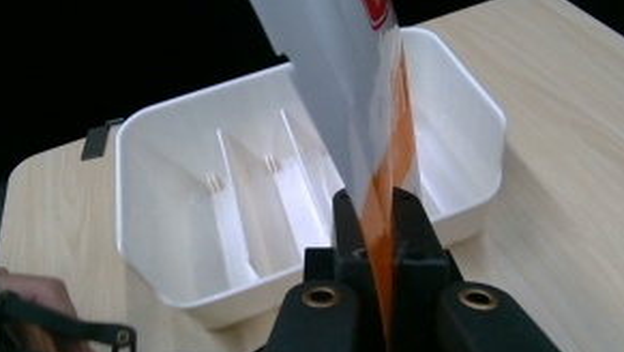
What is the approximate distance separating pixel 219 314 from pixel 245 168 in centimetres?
13.6

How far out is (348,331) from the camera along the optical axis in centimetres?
6.3

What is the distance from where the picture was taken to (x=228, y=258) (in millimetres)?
351

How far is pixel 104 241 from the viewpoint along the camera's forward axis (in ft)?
1.269

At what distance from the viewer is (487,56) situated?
1.490 feet

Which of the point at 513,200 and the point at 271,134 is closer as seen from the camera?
the point at 513,200

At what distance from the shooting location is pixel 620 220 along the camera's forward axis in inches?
12.27

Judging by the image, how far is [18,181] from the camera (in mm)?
456

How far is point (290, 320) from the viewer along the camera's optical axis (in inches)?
2.56

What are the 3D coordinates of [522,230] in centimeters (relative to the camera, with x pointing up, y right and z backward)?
(-3.8, 14.7, -32.1)

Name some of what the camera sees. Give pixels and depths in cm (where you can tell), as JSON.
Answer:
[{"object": "pouch", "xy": [344, 91]}, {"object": "tray", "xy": [194, 196], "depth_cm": 38.4}]

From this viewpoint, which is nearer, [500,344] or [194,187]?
[500,344]

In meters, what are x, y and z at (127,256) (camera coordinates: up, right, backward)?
(-0.044, -0.100, -0.255)

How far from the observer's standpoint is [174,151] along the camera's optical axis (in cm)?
35.9

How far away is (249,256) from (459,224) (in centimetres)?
13.5

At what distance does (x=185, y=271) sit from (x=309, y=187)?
0.111 m

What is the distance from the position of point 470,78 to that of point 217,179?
0.212 metres
